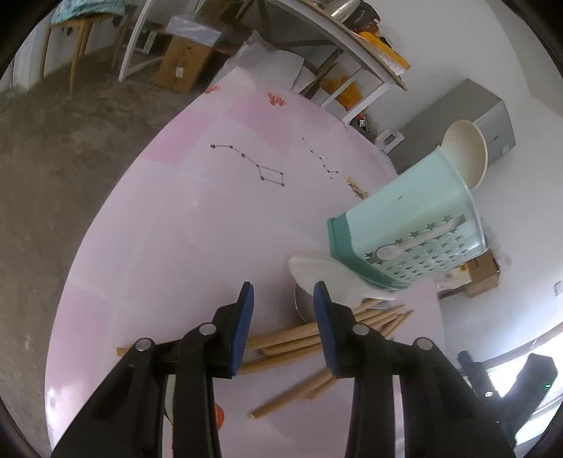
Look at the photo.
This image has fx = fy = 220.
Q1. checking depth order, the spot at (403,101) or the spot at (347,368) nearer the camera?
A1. spot at (347,368)

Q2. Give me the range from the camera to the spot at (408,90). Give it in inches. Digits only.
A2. 57.5

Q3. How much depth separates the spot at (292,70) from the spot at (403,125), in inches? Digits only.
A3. 29.6

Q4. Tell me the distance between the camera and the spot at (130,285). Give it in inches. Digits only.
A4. 3.8

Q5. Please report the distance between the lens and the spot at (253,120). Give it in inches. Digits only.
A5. 9.4

